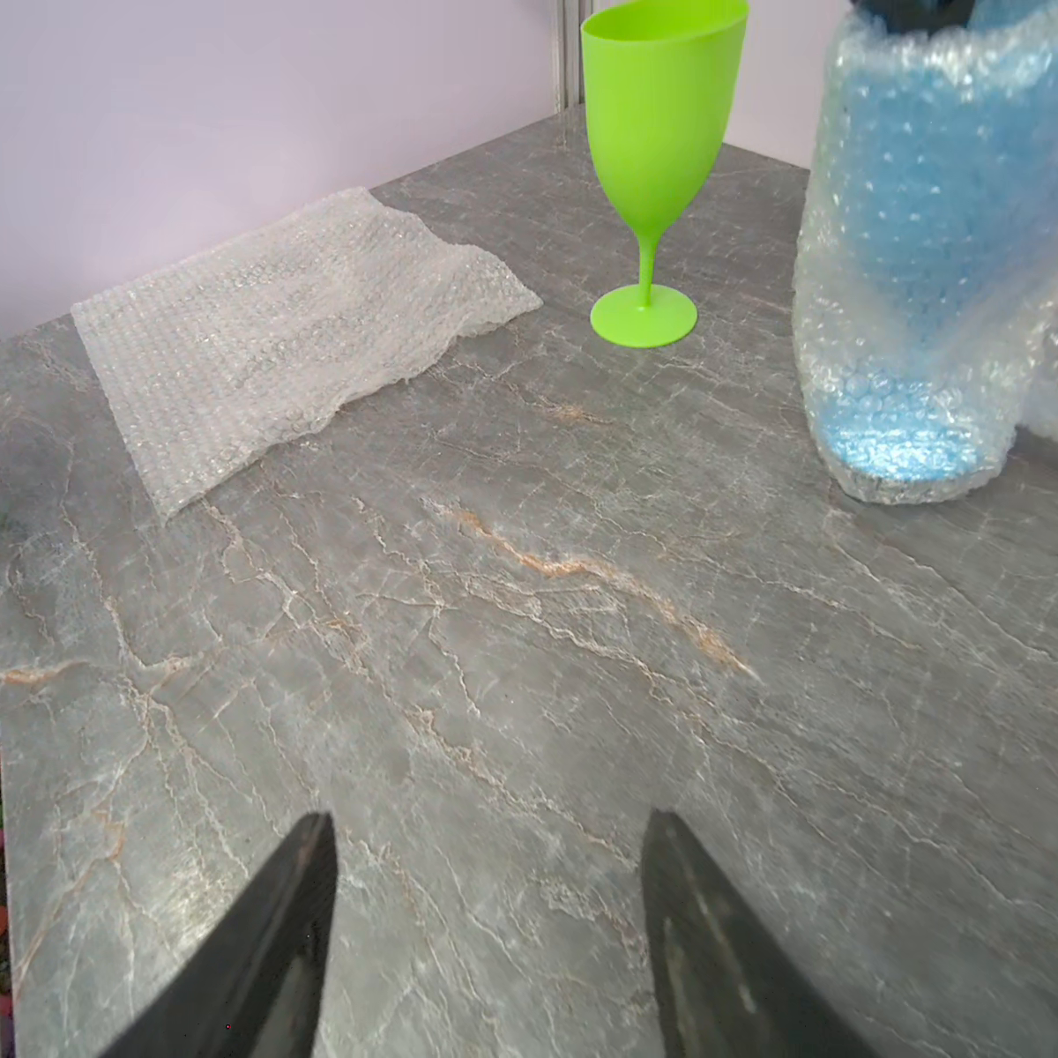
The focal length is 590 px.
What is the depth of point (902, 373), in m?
0.260
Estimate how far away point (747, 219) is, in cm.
50.8
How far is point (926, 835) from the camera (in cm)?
21.3
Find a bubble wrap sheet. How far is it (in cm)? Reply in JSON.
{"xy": [240, 343], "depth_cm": 47.6}
